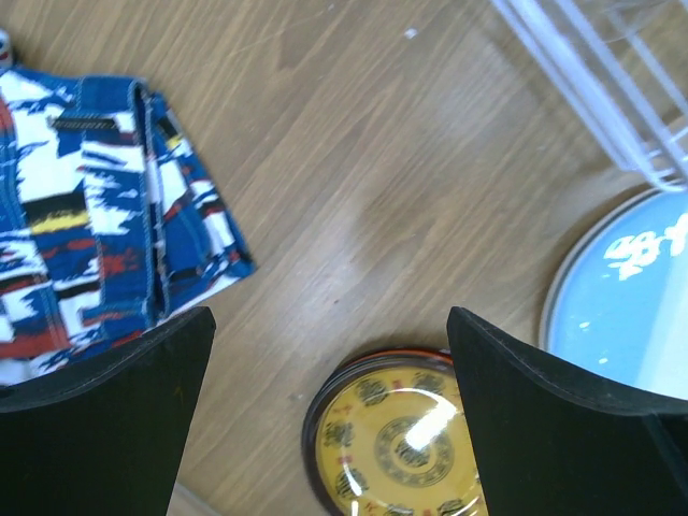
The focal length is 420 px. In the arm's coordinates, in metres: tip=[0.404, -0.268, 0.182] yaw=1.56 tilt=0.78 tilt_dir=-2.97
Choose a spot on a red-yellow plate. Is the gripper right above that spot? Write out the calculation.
Red-yellow plate: pixel (388, 452)
Where the gripper would land: (377, 265)
Offset right in the picture ~ 0.010 m
Offset up in the picture ~ -0.135 m
Picture right, in the arm's axes = (cos(yaw), sin(yaw)) = (cos(1.56), sin(1.56)) = (0.011, 1.000)
Picture up, in the arm's axes = (-sin(yaw), cos(yaw)) = (-1.000, 0.011)
Move = offset right * picture right + offset up * picture up = 0.010 * (0.011, 1.000) + (-0.135) * (-1.000, 0.011) = (0.135, 0.009) m
Target = tip + move = (0.404, -0.268) + (0.135, 0.009) = (0.539, -0.259) m
Length of the move = sqrt(0.135**2 + 0.009**2) = 0.135 m
Lined up (within 0.02 m)? 0.135 >= 0.02, so no
